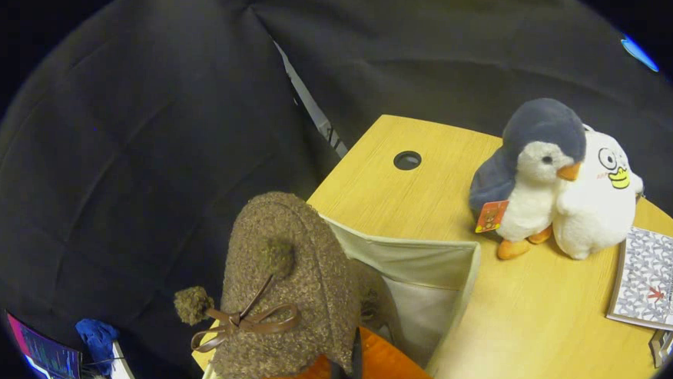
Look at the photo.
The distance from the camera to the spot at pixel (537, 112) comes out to 0.188 m.
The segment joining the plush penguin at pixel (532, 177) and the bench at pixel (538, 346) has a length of 0.262 m.
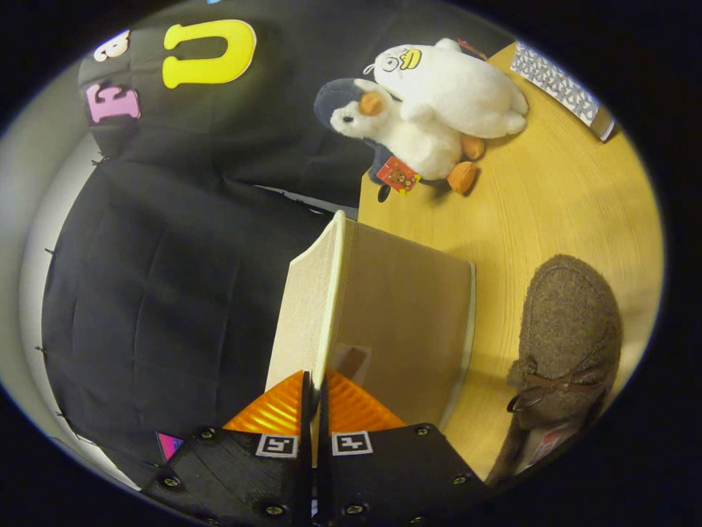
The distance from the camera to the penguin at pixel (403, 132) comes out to 0.259 m.
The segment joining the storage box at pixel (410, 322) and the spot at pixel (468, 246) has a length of 0.164 m.
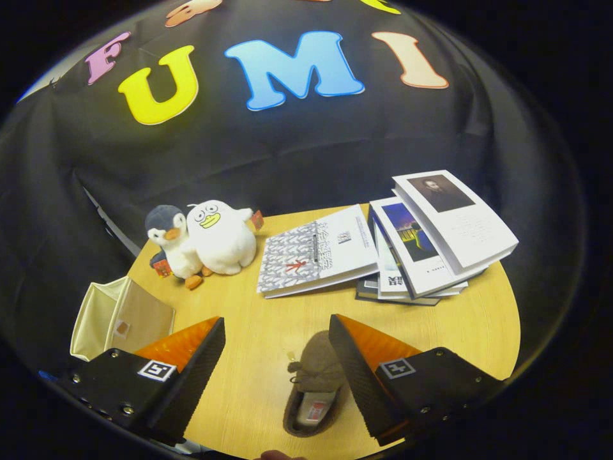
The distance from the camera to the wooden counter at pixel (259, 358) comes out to 0.310 m.
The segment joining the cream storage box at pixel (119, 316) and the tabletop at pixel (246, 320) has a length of 0.268 m.
